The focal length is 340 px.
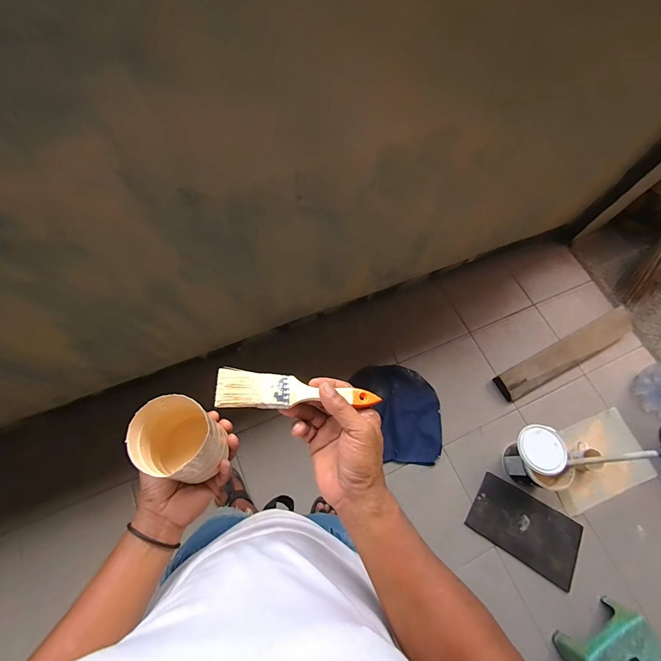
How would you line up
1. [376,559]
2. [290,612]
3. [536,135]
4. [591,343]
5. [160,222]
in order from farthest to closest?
[591,343], [536,135], [160,222], [376,559], [290,612]

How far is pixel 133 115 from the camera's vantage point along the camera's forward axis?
1.797 ft

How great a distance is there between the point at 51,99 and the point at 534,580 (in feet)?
6.153

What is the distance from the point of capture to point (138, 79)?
509mm

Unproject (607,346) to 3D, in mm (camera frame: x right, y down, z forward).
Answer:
(1281, 76, 1576)

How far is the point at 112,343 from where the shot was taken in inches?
43.62

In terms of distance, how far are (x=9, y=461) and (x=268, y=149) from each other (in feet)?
4.758

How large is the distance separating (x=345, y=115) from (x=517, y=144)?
63.5 centimetres

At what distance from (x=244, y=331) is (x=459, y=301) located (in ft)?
3.483

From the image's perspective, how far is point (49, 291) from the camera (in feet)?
2.646

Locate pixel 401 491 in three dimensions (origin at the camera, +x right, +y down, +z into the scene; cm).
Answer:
(28.5, 64.8, 136.6)

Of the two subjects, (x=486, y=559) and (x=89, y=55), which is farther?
(x=486, y=559)

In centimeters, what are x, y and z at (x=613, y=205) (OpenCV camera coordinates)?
(134.9, -59.3, 162.3)

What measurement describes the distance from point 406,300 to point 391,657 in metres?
1.549

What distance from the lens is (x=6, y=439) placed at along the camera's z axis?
121.7 centimetres

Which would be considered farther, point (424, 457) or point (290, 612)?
point (424, 457)

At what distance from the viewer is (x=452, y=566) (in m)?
1.263

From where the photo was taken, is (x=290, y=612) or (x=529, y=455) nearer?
(x=290, y=612)

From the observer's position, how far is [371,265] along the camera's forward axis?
1.340 meters

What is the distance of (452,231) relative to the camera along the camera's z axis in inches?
54.23

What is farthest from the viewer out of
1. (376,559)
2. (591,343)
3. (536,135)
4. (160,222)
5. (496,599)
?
(591,343)

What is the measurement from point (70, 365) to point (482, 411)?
157.2cm

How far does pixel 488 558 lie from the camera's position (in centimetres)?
127.4
